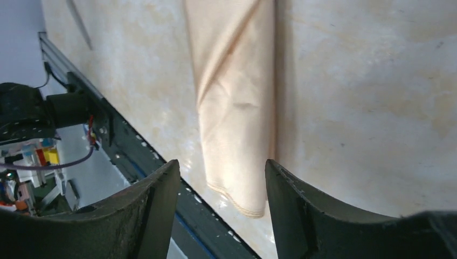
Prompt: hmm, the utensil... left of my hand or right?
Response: Easy: left.

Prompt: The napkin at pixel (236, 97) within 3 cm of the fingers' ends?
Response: no

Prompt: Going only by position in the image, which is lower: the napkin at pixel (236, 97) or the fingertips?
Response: In the image, the fingertips appear lower than the napkin at pixel (236, 97).

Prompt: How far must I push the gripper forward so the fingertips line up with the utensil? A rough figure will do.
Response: 33 cm or so.

